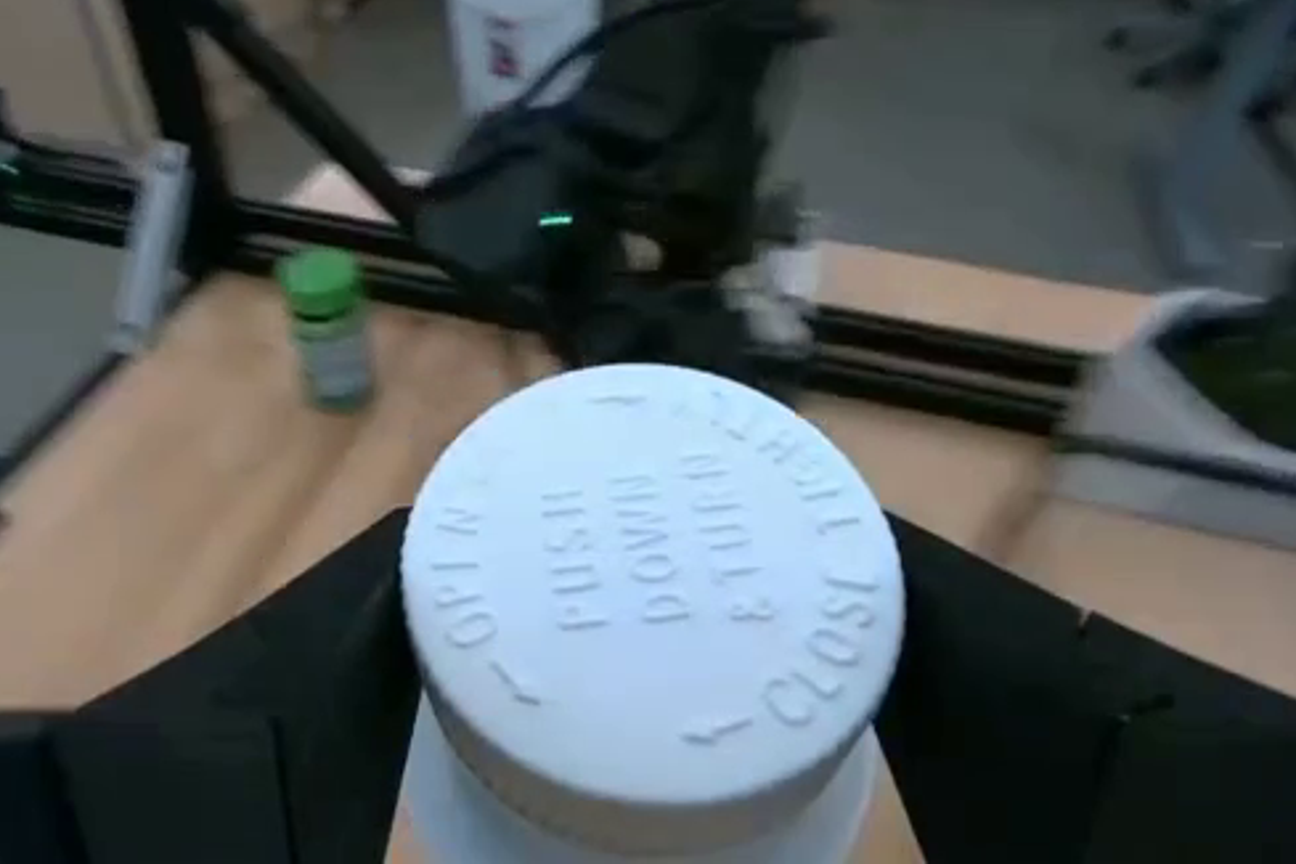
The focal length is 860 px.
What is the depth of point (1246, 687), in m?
0.062
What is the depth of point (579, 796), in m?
0.074
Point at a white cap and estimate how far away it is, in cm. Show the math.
Position in the image: (655, 597)
Edge pixels: (406, 610), (902, 610)
Size in the image = 902 - 406 = 496 px
Physical size ≈ 4.7 cm
Distance = focal length * physical size / size in the image = 860 * 4.7 / 496 = 8.1 cm
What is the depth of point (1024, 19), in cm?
345.0
